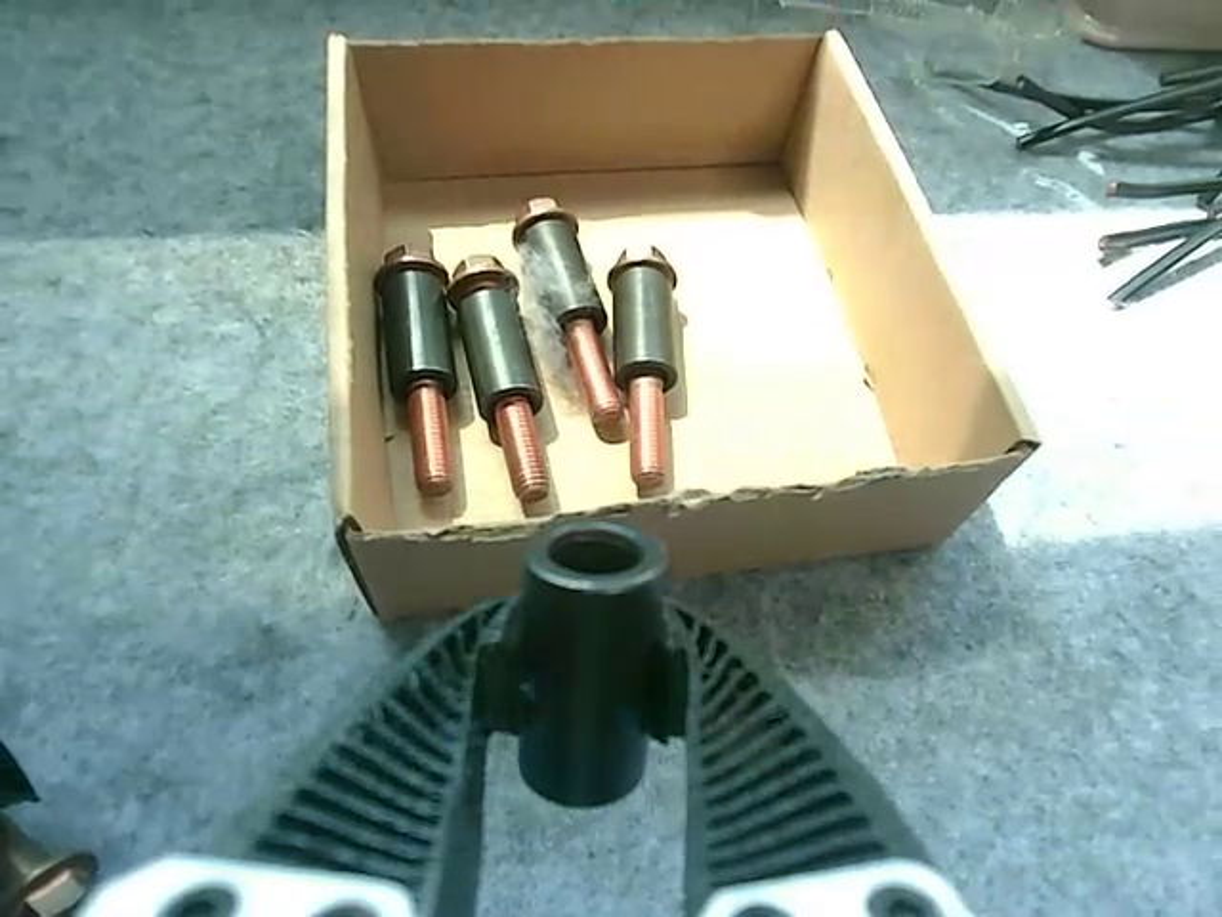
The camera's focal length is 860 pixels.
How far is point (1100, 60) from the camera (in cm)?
37.1
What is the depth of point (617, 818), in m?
0.191
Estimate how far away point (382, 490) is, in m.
0.210
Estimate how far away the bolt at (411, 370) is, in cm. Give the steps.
Actual size ≈ 1.7 cm
Opposite edges: (387, 373), (454, 367)
Apparent size = √((454 - 387)² + (373 - 367)²) = 67 px
Depth = focal length · actual size / apparent size = 860 · 1.7 / 67 = 21.8 cm
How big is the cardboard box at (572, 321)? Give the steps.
Actual size ≈ 15.1 cm
Opposite edges: (329, 328), (961, 310)
Apparent size = √((961 - 329)² + (328 - 310)²) = 632 px
